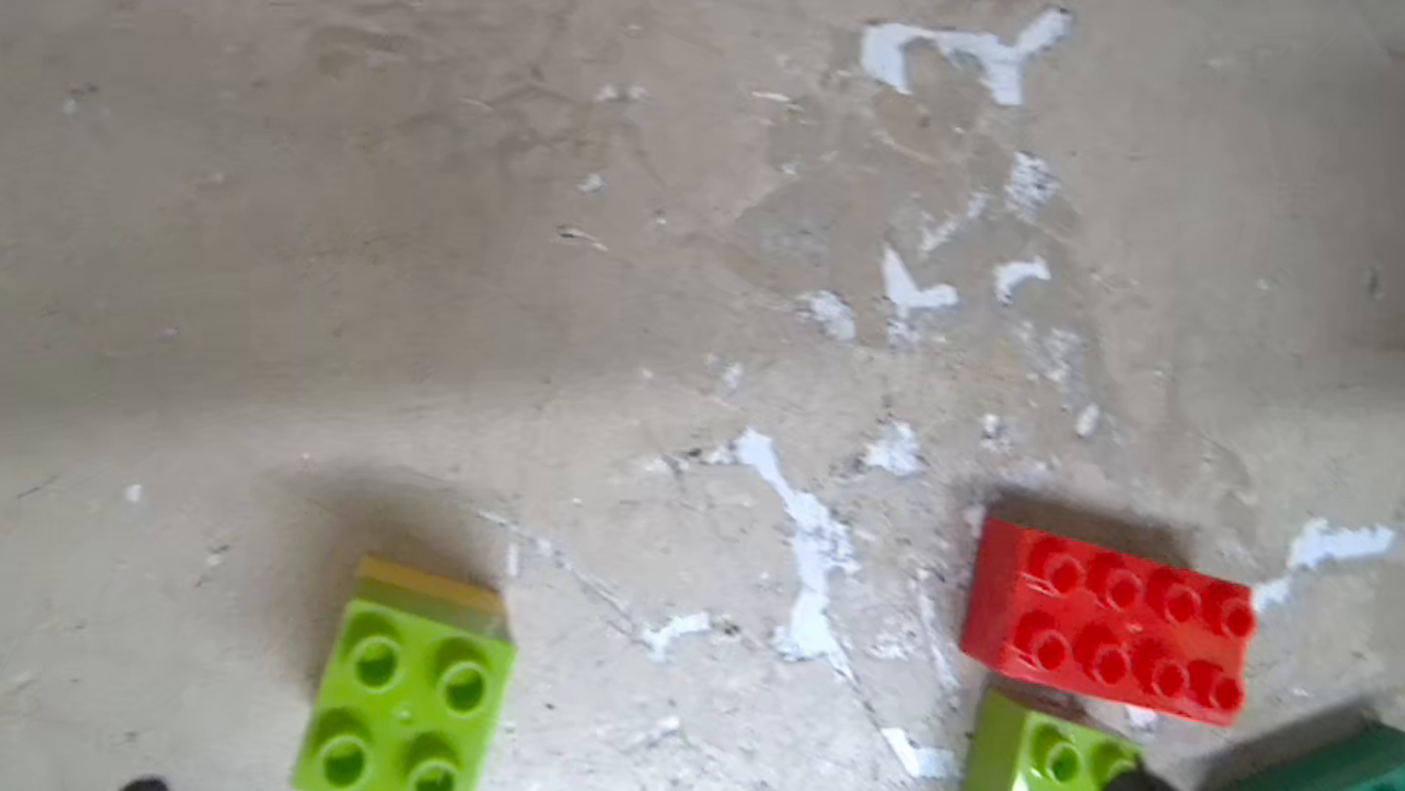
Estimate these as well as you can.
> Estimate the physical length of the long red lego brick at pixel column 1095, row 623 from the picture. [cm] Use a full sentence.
The actual length of the long red lego brick at pixel column 1095, row 623 is close to 7 cm.
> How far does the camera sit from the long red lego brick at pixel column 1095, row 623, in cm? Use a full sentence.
The long red lego brick at pixel column 1095, row 623 has a depth from the camera of 23 cm.
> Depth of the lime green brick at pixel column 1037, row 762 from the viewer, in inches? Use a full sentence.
The lime green brick at pixel column 1037, row 762 lies at roughly 9 in from the camera.
